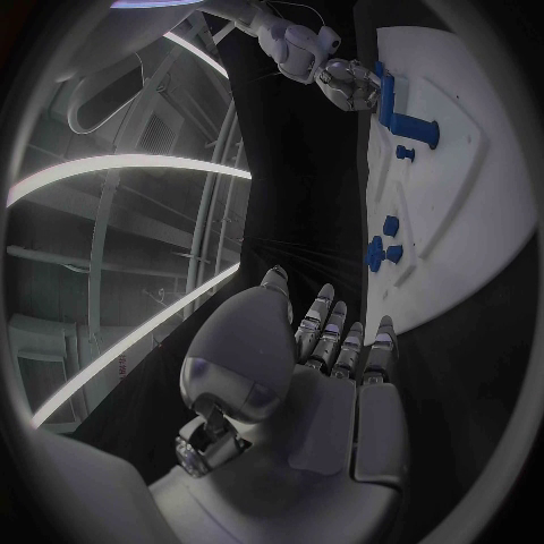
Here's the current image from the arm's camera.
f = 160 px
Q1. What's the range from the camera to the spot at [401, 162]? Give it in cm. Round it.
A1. 14

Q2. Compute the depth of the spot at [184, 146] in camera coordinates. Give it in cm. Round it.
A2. 209

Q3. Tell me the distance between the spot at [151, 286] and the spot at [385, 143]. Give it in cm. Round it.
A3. 283

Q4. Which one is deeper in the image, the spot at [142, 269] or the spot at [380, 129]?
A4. spot at [142, 269]

